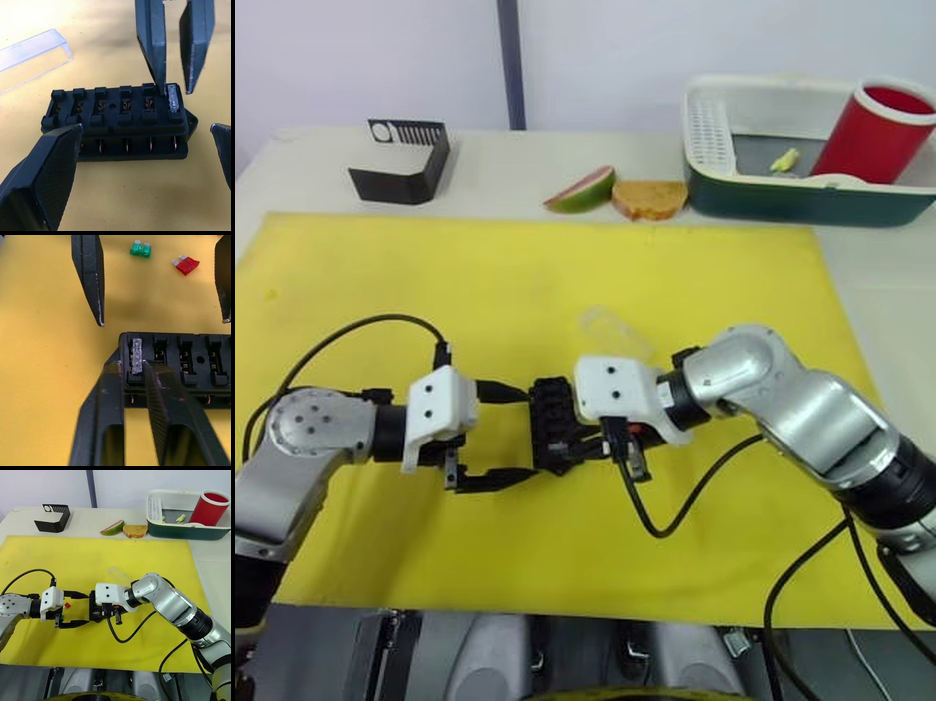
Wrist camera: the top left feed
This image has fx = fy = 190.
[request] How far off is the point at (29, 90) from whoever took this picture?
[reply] ~18.9 cm
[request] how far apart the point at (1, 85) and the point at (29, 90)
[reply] ~3.5 cm
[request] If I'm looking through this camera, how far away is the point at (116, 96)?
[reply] ~12.6 cm
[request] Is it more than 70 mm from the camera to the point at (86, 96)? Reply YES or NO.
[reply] YES
